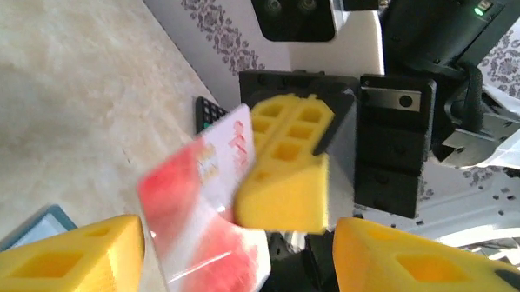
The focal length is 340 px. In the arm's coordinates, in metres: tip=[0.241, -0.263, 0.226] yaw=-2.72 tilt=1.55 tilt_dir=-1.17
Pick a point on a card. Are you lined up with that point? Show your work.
Card: pixel (207, 228)
Where the gripper would land if lowered vertically: (178, 268)
Gap right in the picture: about 0.004 m
Gap up in the picture: about 0.014 m
Picture right, in the arm's axes = (cos(yaw), sin(yaw)) = (cos(-2.72), sin(-2.72)) = (-0.912, -0.409)
Picture up, in the arm's axes = (-sin(yaw), cos(yaw)) = (0.409, -0.912)
Move = gap right * picture right + gap up * picture up = 0.004 * (-0.912, -0.409) + 0.014 * (0.409, -0.912) = (0.002, -0.014) m
Goal = tip + move = (0.241, -0.263) + (0.002, -0.014) = (0.243, -0.277) m
Distance to move = sqrt(0.002^2 + (-0.014)^2) = 0.014 m
Lined up (within 0.02 m)? 0.014 < 0.02, so yes
